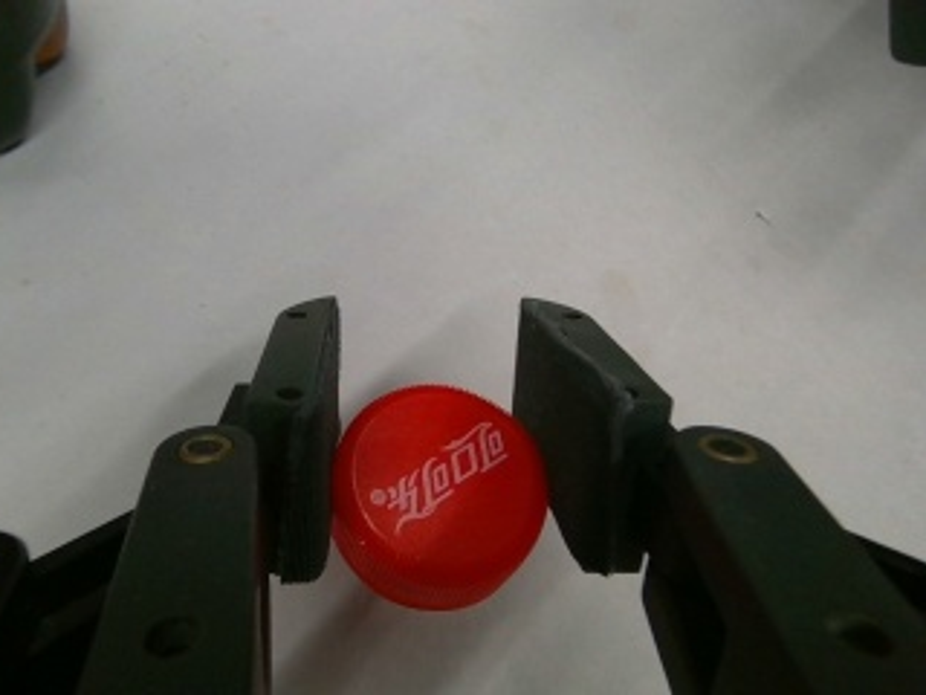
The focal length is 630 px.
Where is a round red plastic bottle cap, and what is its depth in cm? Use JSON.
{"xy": [438, 493], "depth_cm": 8.6}
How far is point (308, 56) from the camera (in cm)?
15.4
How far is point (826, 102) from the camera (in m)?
0.179
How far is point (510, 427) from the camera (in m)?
0.091
